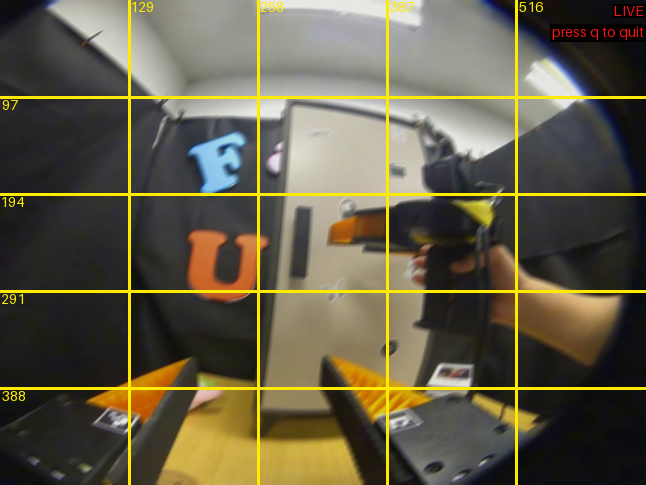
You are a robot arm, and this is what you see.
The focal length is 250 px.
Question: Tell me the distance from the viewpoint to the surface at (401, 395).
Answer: It's 96 millimetres away.

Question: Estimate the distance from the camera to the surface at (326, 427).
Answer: It's roughly 500 millimetres from the lens.

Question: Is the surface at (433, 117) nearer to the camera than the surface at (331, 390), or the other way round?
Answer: That's the surface at (331, 390).

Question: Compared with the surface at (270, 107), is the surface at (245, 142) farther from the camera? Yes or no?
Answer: no

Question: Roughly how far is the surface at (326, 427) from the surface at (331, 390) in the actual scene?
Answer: That's roughly 597 millimetres.

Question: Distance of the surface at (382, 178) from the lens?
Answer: It's 549 millimetres away.

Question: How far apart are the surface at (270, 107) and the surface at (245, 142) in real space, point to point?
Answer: Approximately 830 millimetres.

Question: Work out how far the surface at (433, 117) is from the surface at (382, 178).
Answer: Roughly 1732 millimetres in a straight line.

